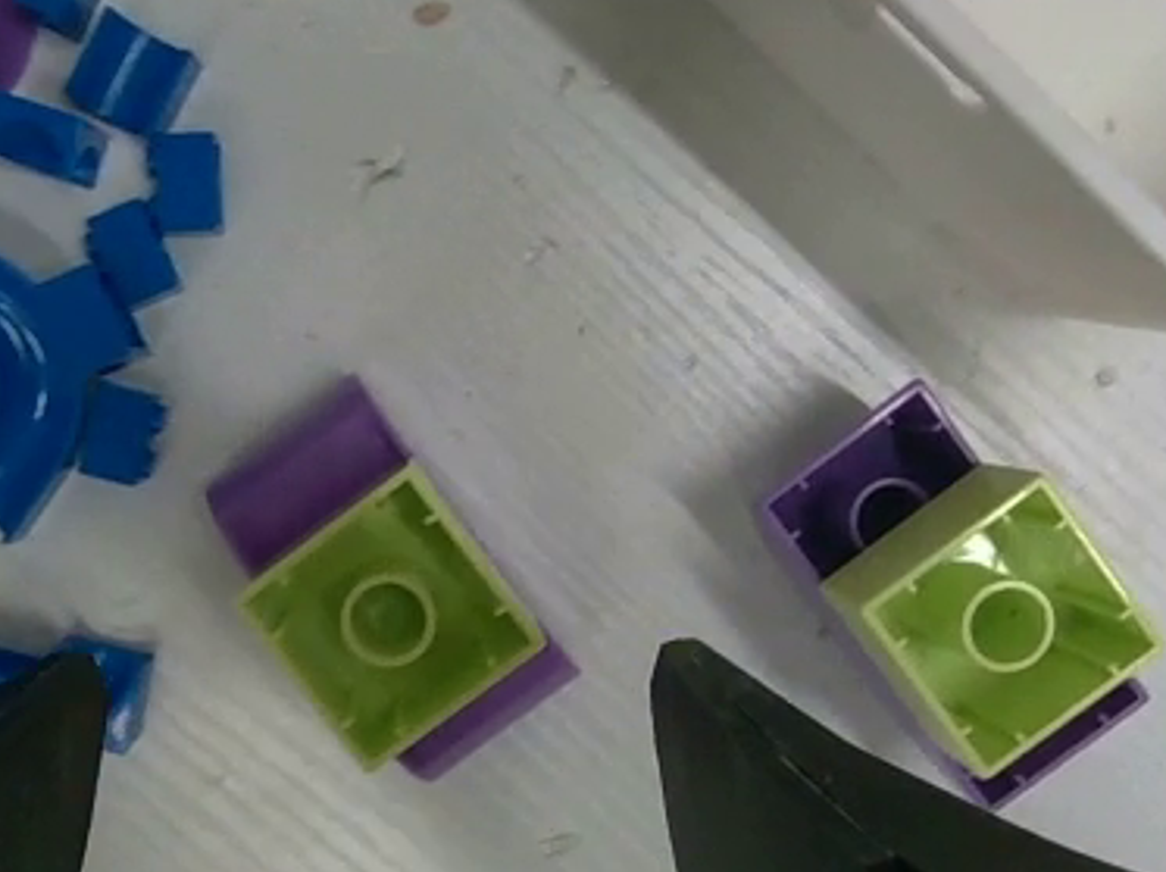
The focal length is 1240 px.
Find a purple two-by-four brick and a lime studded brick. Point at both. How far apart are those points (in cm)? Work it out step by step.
Purple two-by-four brick: at (326, 464), depth: about 19.3 cm
Lime studded brick: at (389, 614), depth: about 17.7 cm
Gap across the image: about 2.4 cm
Depth gap = 19.3 - 17.7 = 1.6 cm
Straight-line distance = sqrt(gap across the image^2 + depth gap^2) = sqrt(2.4^2 + 1.6^2) = 2.9 cm
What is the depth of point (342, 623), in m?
0.175
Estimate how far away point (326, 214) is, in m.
0.206
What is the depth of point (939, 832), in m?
0.087
